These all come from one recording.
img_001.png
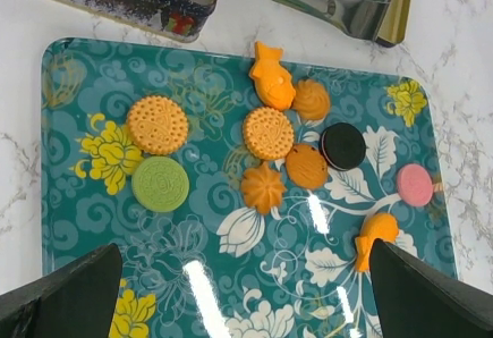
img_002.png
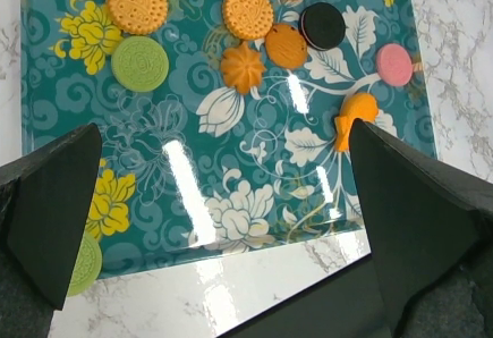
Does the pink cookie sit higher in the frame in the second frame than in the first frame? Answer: Yes.
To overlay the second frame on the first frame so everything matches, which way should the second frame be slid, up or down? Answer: Down.
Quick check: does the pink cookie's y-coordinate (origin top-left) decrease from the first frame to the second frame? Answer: Yes.
